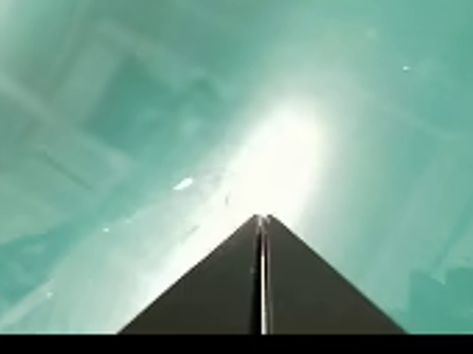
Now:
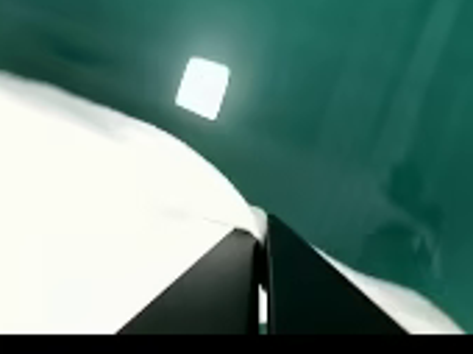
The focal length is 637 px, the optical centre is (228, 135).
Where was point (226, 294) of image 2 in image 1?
on the gripper
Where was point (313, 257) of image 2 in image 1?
on the gripper
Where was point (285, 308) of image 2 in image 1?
on the gripper
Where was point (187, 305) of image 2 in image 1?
on the gripper
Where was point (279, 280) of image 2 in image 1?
on the gripper
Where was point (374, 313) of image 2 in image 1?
on the gripper
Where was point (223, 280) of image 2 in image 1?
on the gripper
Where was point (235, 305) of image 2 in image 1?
on the gripper
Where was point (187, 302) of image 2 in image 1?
on the gripper
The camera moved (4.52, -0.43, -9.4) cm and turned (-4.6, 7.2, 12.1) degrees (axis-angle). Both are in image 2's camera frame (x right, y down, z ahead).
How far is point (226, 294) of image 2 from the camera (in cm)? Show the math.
In image 1: it moves with the camera, so can't triangulate
Estimated depth ~ 11.9 cm
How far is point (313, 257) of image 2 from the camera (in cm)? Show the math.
In image 1: it moves with the camera, so can't triangulate
Estimated depth ~ 13.5 cm
